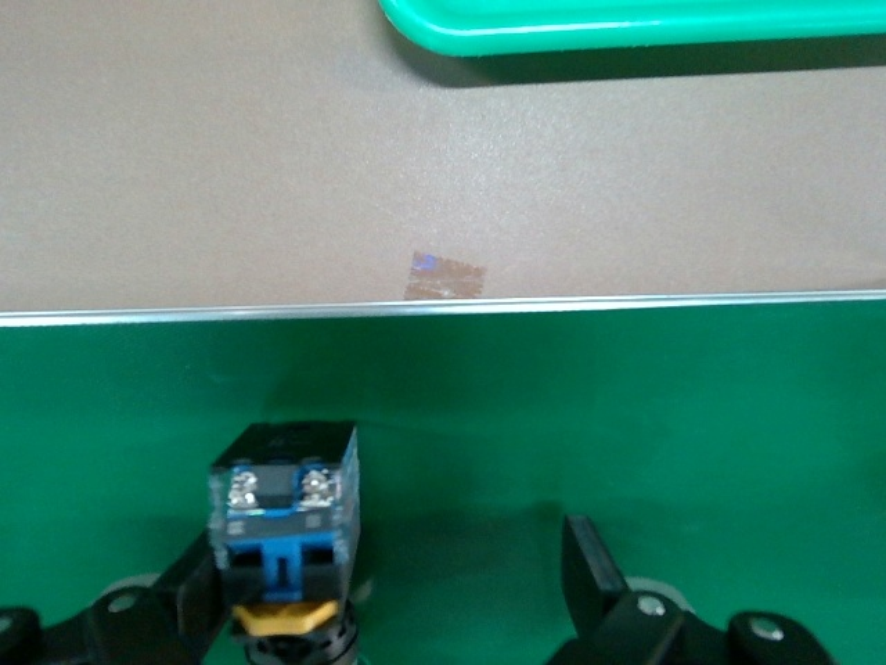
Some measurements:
1. Is the yellow-capped button at pixel (284, 535) at a distance of less than 30 millimeters from the tips of the gripper fingers? (Y/N)
N
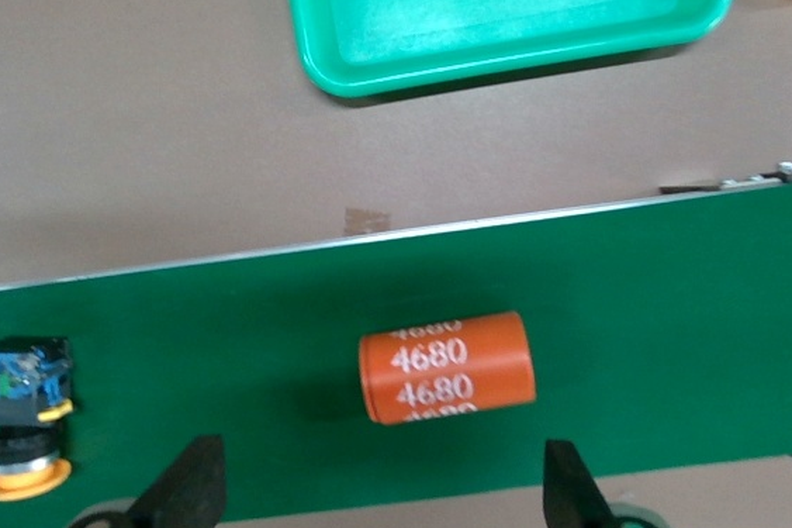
2. Is the orange cylinder at a distance of less than 100 millimeters from the tips of the gripper fingers? (Y/N)
Y
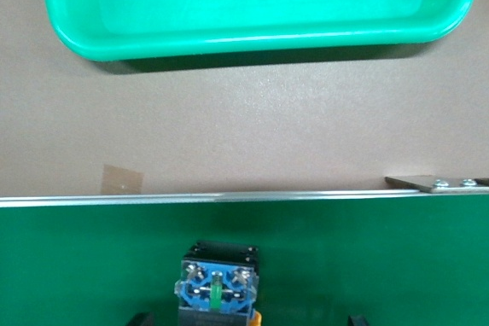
3. Is the yellow-capped button at pixel (218, 325) at a distance of less than 40 millimeters from the tips of the gripper fingers? (Y/N)
Y
